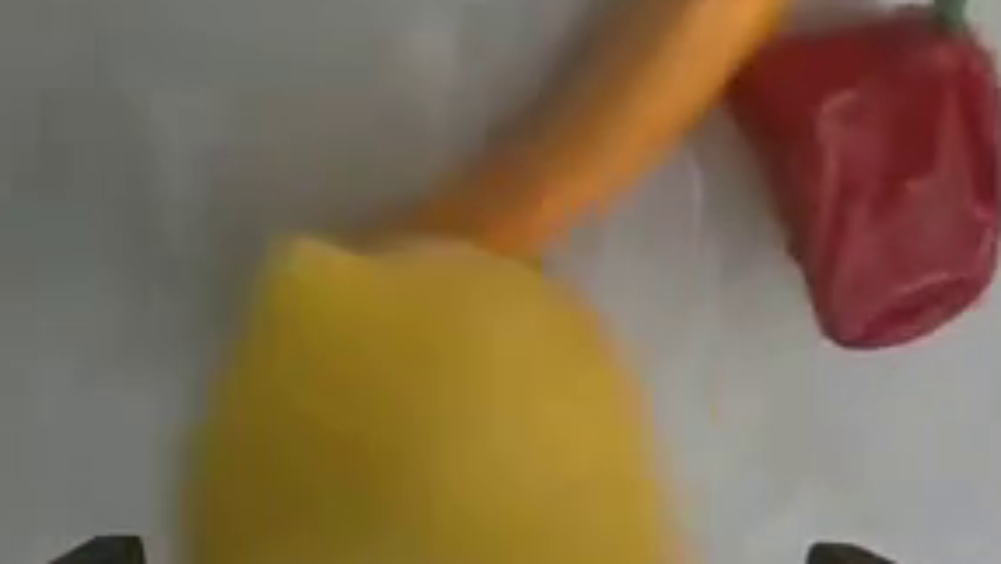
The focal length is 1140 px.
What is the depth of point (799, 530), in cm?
16.5
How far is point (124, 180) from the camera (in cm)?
12.5
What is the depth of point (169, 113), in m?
0.12
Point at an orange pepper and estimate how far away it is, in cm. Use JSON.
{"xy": [628, 92], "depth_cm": 11.5}
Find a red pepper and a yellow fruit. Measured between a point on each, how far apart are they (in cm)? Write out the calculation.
Red pepper: pixel (880, 159), depth ≈ 11.3 cm
Yellow fruit: pixel (428, 537), depth ≈ 10.0 cm
Gap across the image ≈ 5.8 cm
Depth gap = 11.3 − 10.0 = 1.3 cm
Distance = √(gap across the image² + depth gap²) = √(5.8² + 1.3²) = 5.9 cm
